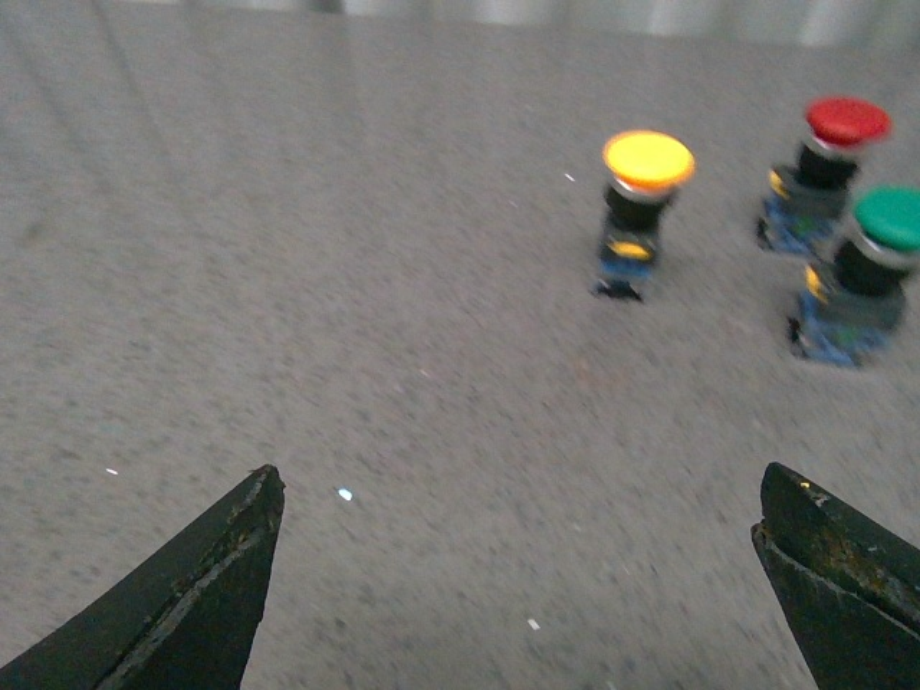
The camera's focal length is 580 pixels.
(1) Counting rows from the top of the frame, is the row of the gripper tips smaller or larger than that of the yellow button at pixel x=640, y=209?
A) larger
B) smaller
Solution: A
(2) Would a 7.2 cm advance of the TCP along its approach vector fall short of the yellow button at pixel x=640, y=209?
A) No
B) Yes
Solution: B
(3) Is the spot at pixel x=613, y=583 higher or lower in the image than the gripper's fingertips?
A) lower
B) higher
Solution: A
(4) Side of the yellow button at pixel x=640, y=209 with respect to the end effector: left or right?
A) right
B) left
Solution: A
